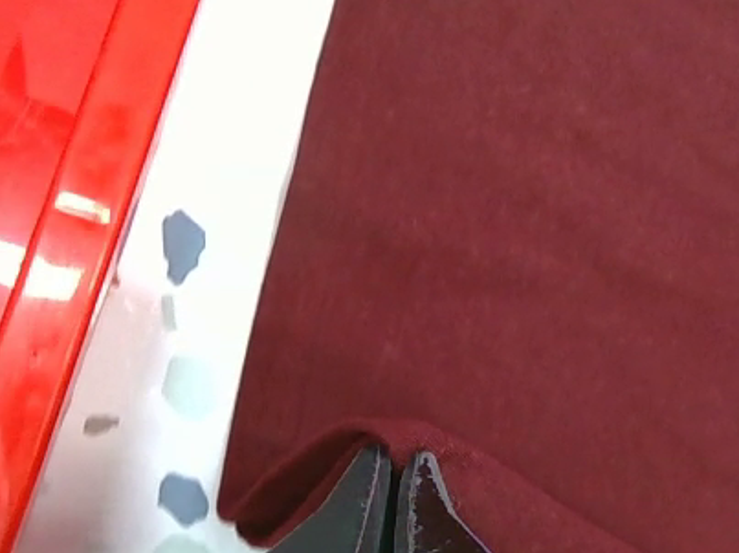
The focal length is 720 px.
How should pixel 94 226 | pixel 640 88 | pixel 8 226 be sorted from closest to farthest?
pixel 94 226, pixel 8 226, pixel 640 88

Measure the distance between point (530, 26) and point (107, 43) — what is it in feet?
0.548

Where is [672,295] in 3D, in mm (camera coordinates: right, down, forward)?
(112, 7, 255)

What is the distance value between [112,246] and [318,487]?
9.2cm

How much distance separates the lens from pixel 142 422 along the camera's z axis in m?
0.204

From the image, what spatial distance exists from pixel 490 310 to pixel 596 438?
0.190 ft

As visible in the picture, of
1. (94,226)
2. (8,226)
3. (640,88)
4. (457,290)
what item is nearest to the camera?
(94,226)

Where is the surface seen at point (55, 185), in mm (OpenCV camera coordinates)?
(-56, -16, 136)

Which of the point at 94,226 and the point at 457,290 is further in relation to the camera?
the point at 457,290

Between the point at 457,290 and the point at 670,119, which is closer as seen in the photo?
the point at 457,290

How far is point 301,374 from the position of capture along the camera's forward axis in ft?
0.709

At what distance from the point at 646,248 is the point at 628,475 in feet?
0.272

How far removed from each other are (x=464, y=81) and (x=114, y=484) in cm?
17.0

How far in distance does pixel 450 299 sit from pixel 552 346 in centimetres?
4.0

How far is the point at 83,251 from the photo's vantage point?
135 mm

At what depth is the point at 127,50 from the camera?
0.143 meters

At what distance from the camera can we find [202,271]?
21.7cm

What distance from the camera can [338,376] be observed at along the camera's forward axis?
8.60 inches

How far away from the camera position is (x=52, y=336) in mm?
131

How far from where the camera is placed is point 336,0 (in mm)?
245

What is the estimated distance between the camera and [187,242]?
8.56 inches

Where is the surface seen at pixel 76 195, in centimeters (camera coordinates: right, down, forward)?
(-5.3, -1.4, 13.6)

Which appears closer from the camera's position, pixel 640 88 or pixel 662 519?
pixel 662 519
